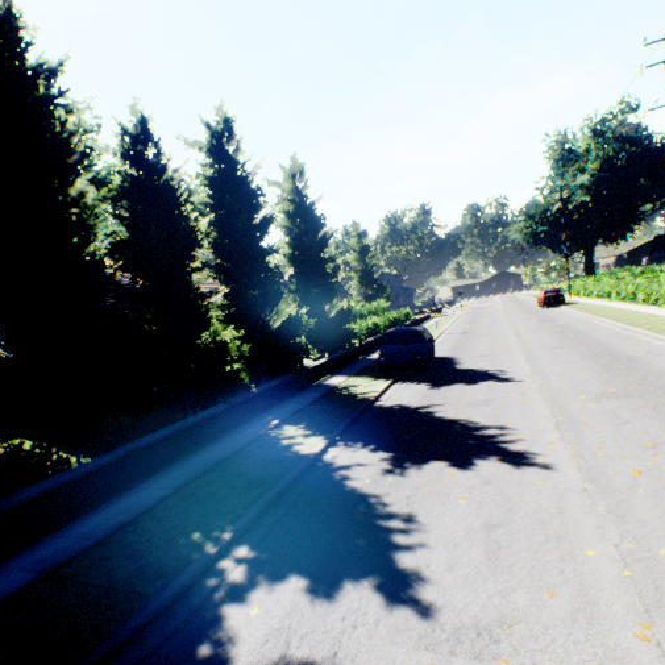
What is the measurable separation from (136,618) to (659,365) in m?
13.7

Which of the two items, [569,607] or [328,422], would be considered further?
[328,422]

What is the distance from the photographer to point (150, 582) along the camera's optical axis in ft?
14.9

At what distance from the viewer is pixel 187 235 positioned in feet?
37.9

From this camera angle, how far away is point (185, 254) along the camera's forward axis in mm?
12180

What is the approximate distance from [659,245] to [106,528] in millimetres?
70185

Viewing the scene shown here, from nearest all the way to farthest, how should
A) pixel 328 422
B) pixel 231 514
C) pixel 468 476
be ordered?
pixel 231 514 → pixel 468 476 → pixel 328 422

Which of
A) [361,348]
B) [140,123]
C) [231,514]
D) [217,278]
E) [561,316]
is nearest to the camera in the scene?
[231,514]

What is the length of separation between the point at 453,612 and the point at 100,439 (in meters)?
6.80

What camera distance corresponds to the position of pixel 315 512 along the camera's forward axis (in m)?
6.03

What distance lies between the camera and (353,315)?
21.7 metres

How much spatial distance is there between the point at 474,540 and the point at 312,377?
1270 centimetres

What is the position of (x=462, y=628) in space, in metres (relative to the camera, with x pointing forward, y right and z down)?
(3.53, 1.12, 2.56)

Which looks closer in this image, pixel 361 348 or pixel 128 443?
pixel 128 443

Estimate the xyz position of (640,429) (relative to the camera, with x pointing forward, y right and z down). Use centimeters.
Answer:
(759, 528, 172)

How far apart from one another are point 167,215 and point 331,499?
936 cm

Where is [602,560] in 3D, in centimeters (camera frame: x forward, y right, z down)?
(424, 267, 228)

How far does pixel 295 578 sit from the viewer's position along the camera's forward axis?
450 cm

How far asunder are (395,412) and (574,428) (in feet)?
13.6

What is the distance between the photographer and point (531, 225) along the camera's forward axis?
65.8 metres

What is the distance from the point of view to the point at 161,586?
14.6ft

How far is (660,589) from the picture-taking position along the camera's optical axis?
3767 mm
